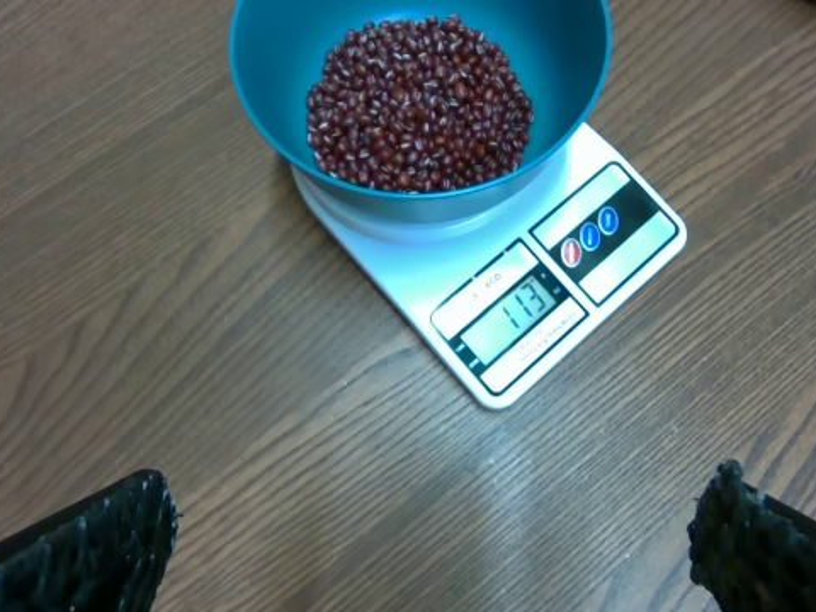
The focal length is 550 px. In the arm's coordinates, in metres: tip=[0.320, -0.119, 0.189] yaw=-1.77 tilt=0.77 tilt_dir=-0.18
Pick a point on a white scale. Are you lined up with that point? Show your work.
White scale: at (507, 279)
Where the gripper would land, going straight down: (449, 494)
Offset right in the picture ≈ 0.030 m
Offset up in the picture ≈ 0.108 m
Picture right, in the arm's axes = (cos(yaw), sin(yaw)) = (cos(-1.77), sin(-1.77)) = (-0.198, -0.980)
Picture up, in the arm's axes = (-sin(yaw), cos(yaw)) = (0.980, -0.198)
Move = offset right · picture right + offset up · picture up = 0.030 · (-0.198, -0.980) + 0.108 · (0.980, -0.198) = (0.100, -0.051) m
Goal = tip + move = (0.320, -0.119) + (0.100, -0.051) = (0.420, -0.170) m
Length of the move = √(0.100² + (-0.051)²) = 0.112 m
Lined up (within 0.02 m)? 0.112 ≥ 0.02, so no
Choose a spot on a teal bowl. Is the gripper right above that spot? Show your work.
Teal bowl: at (553, 33)
Where the gripper would land, going straight down: (449, 494)
Offset right in the picture ≈ 0.053 m
Offset up in the picture ≈ 0.224 m
Picture right, in the arm's axes = (cos(yaw), sin(yaw)) = (cos(-1.77), sin(-1.77)) = (-0.198, -0.980)
Picture up, in the arm's axes = (-sin(yaw), cos(yaw)) = (0.980, -0.198)
Move = offset right · picture right + offset up · picture up = 0.053 · (-0.198, -0.980) + 0.224 · (0.980, -0.198) = (0.209, -0.096) m
Goal = tip + move = (0.320, -0.119) + (0.209, -0.096) = (0.529, -0.215) m
Length of the move = √(0.209² + (-0.096)²) = 0.230 m
Lined up (within 0.02 m)? 0.230 ≥ 0.02, so no
